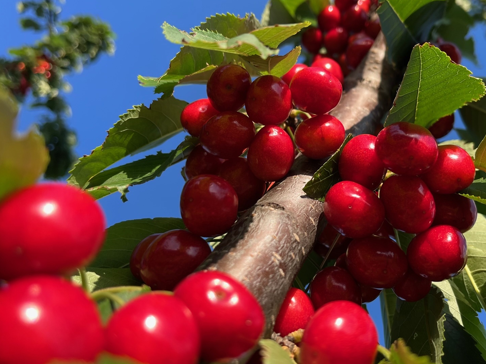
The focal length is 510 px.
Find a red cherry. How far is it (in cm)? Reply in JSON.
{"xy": [221, 314], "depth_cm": 11.0}
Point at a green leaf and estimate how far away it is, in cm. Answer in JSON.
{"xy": [131, 137], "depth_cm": 21.5}
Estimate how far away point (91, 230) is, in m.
0.102
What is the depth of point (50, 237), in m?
0.097
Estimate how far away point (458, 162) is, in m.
0.174
